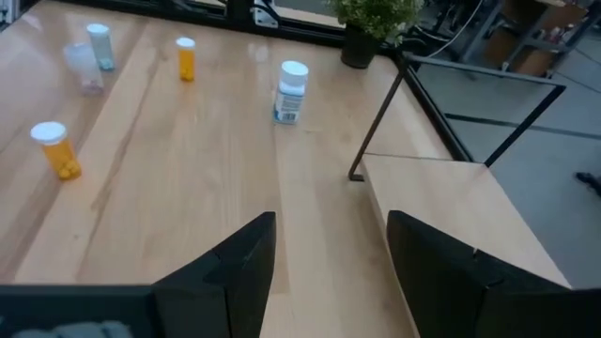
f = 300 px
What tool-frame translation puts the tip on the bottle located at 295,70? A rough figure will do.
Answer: 1 in to the left / 1 in up / 14 in forward
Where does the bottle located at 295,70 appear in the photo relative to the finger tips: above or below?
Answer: Above
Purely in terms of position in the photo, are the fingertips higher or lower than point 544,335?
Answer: Higher
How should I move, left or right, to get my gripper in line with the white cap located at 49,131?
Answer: Left
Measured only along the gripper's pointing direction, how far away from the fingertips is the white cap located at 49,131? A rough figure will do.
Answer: Approx. 7 in
